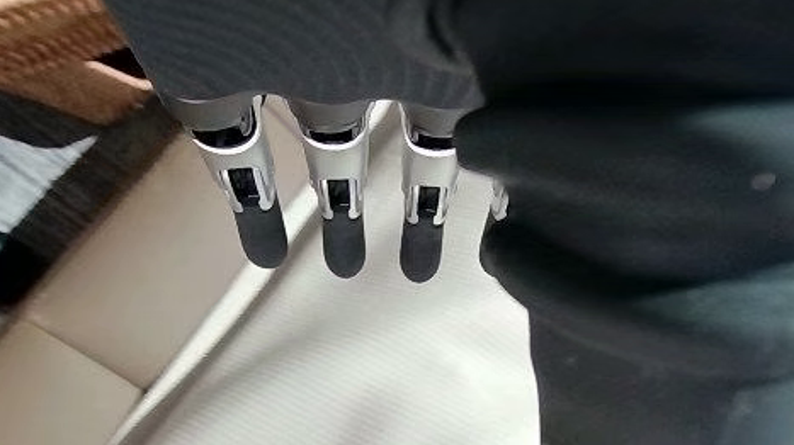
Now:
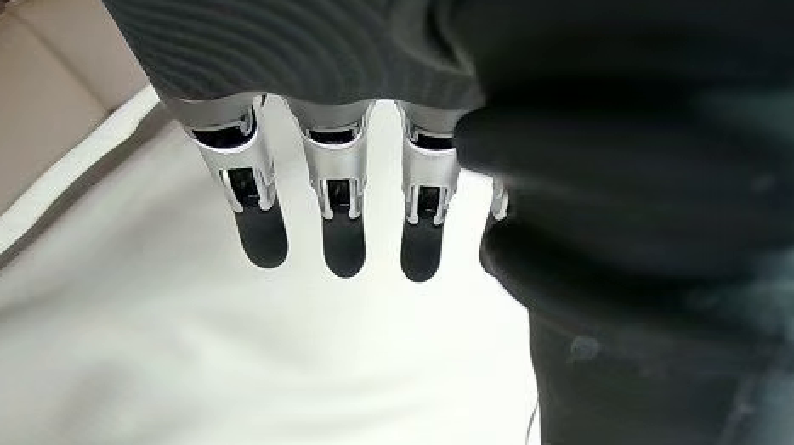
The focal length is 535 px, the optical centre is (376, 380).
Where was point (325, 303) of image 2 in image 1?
hidden
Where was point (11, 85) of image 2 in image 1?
hidden
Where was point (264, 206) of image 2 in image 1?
on the gripper
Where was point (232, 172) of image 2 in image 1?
on the gripper
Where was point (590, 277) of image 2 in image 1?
on the gripper
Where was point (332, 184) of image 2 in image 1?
on the gripper
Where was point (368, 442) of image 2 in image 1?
out of view
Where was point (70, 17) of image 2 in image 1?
hidden
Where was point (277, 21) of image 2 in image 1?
on the gripper
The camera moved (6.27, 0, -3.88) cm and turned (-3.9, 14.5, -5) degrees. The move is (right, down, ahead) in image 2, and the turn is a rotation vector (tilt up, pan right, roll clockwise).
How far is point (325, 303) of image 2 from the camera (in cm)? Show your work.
Same point in image 1: hidden, so can't triangulate
Estimated depth ≈ 34.8 cm
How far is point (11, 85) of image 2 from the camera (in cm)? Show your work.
Same point in image 1: hidden, so can't triangulate
Estimated depth ≈ 35.8 cm
